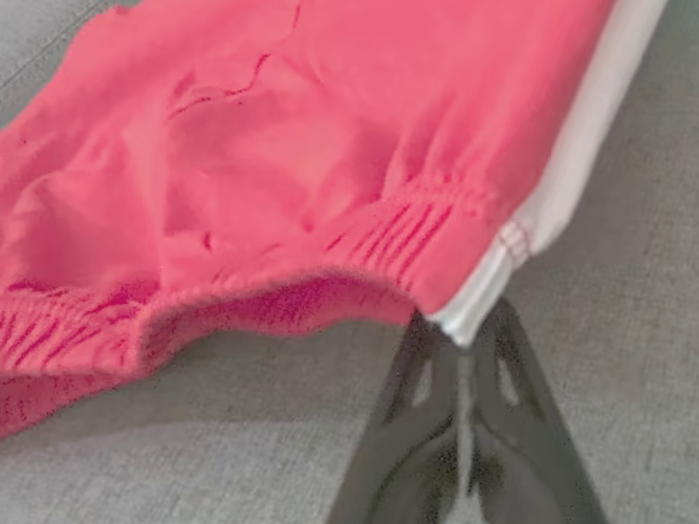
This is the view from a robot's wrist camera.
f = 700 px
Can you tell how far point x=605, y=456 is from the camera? roughly 0.147 m
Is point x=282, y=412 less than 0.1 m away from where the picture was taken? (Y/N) N
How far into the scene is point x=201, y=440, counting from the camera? roughly 0.182 m
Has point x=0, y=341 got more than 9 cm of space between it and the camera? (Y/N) Y
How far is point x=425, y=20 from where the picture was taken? roughly 0.232 m
